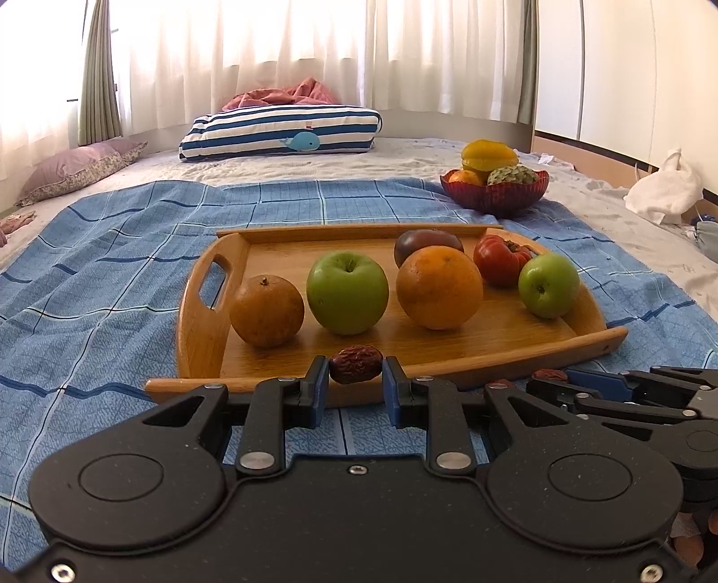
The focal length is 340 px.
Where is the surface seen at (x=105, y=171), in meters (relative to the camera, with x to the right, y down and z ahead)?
(-1.043, -0.460, 1.033)

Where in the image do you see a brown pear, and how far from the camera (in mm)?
(266,311), 217 mm

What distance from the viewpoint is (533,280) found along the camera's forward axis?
265 millimetres

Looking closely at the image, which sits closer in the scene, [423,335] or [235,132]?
[423,335]

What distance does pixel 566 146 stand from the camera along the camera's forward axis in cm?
125.1

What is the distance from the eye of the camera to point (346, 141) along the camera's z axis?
106.9 centimetres

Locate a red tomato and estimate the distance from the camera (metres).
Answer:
[501,259], 0.310 metres

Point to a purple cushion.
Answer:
[76, 168]

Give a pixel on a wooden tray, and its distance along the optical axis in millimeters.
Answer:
(207, 314), 241 millimeters

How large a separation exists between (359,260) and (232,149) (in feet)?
3.327

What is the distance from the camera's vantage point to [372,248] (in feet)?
1.289

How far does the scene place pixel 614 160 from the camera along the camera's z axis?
38.17 inches

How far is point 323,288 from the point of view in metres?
0.228

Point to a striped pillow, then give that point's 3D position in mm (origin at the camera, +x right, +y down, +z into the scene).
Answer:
(282, 132), at (-255, -507, 1033)

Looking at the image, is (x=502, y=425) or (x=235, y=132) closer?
(x=502, y=425)

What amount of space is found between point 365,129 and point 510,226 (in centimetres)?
73.7

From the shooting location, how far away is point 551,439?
6.1 cm

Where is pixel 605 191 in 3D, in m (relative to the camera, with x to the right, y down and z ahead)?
(0.785, -0.292, 0.822)

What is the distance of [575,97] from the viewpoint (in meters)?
1.077

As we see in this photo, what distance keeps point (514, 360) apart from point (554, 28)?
68.79 inches

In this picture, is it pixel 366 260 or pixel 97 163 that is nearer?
pixel 366 260

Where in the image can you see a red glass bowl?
[496,192]

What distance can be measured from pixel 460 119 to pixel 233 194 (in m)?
1.462
